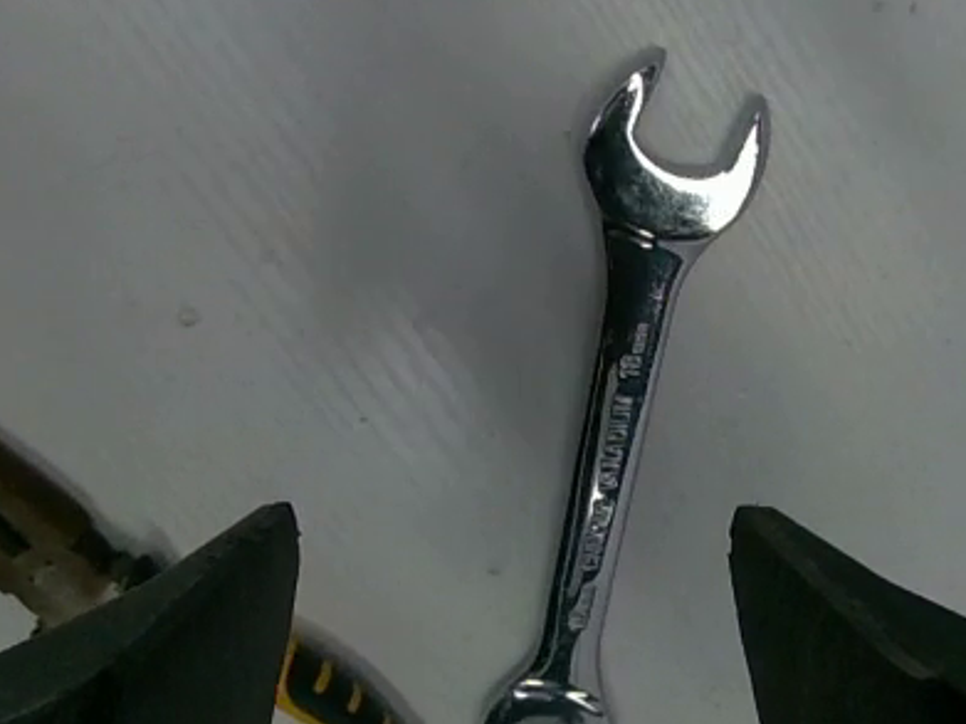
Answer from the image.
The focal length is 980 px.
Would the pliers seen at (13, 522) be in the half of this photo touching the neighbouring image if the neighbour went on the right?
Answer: No
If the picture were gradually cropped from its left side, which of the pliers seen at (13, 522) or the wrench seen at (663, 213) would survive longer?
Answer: The wrench
